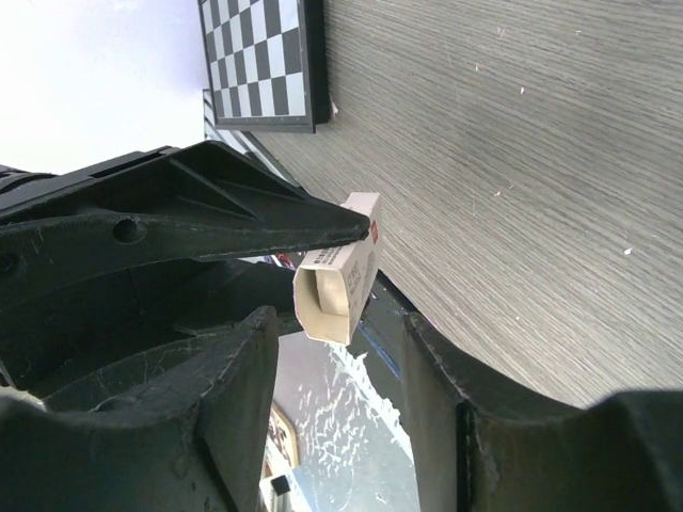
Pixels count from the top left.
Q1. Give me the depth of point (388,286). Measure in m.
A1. 0.384

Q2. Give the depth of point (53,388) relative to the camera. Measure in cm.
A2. 15.2

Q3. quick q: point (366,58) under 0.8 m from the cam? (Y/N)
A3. Y

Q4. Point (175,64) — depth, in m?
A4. 0.684

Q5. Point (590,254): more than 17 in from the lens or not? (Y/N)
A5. N

